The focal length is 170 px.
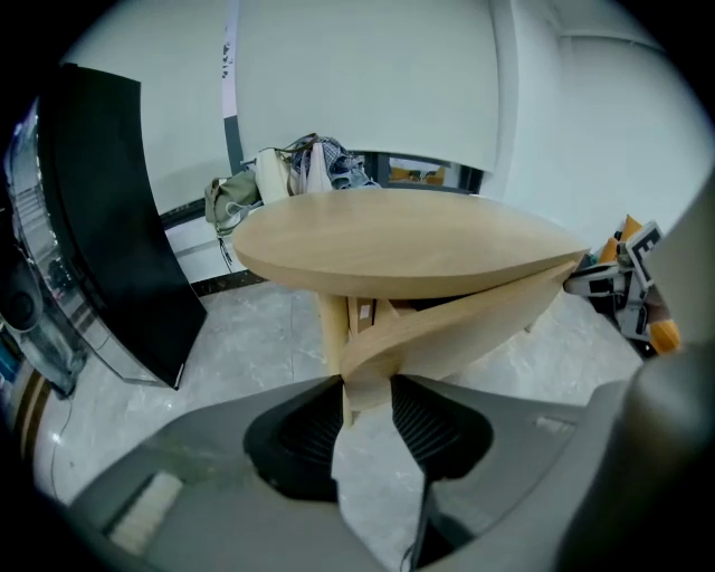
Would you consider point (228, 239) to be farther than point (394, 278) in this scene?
Yes

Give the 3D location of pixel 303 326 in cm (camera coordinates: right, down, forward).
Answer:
(-22.2, 14.9, 62.9)

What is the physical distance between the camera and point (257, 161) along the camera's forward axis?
1.821ft

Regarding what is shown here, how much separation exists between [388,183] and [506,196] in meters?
0.929

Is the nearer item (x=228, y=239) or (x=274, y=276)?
(x=274, y=276)

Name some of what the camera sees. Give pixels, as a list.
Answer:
- black panel (113,222)

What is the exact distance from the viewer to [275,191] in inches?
24.44

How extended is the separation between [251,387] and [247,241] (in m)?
0.520

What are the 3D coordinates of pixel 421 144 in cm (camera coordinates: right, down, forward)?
(37.1, -87.0, 79.7)

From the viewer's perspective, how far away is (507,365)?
44.8 centimetres

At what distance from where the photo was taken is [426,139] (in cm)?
77.6

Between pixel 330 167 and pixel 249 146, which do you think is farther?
pixel 249 146

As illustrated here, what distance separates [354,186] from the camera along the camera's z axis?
2.406 feet

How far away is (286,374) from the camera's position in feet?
1.543

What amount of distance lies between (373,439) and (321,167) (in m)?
0.894

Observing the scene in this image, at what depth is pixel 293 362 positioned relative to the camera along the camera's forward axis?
0.507m

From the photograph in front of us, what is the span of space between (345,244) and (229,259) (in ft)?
2.853

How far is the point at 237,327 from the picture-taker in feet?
2.021
